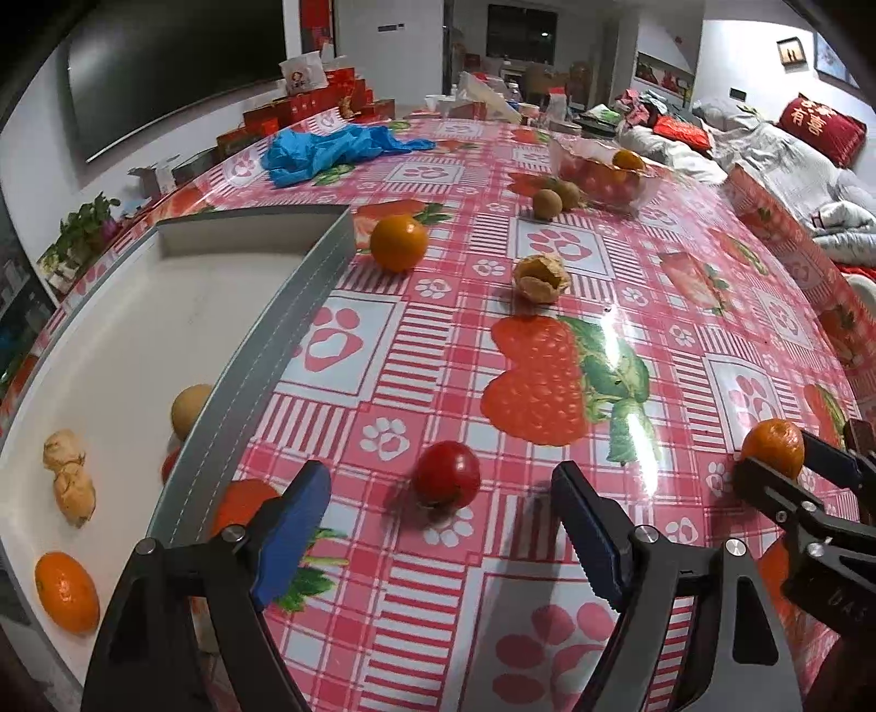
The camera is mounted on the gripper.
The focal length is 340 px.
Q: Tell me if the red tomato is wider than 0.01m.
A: yes
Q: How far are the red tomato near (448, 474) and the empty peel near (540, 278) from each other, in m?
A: around 0.115m
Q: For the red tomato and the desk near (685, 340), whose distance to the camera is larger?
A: the desk
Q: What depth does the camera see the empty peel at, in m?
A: around 0.166m
